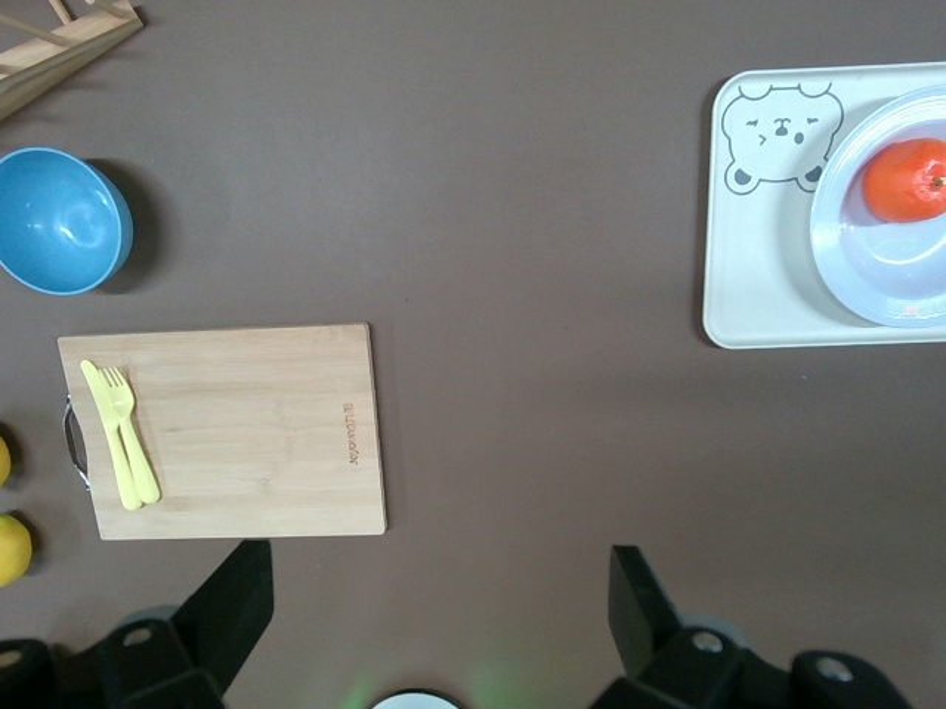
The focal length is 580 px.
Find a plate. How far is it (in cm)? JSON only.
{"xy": [881, 266], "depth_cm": 57.5}
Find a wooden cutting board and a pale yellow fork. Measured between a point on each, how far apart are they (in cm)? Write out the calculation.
Wooden cutting board: at (257, 424), depth: about 61.5 cm
Pale yellow fork: at (120, 392), depth: about 60.3 cm
Difference across the image: about 14.7 cm
Depth difference = 61.5 - 60.3 = 1.2 cm
Straight-line distance = sqrt(difference across the image^2 + depth difference^2) = sqrt(14.7^2 + 1.2^2) = 14.7 cm
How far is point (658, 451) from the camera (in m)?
0.625
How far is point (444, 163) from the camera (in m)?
0.563
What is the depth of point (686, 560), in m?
0.653
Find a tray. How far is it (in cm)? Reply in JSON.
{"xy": [766, 299], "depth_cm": 58.3}
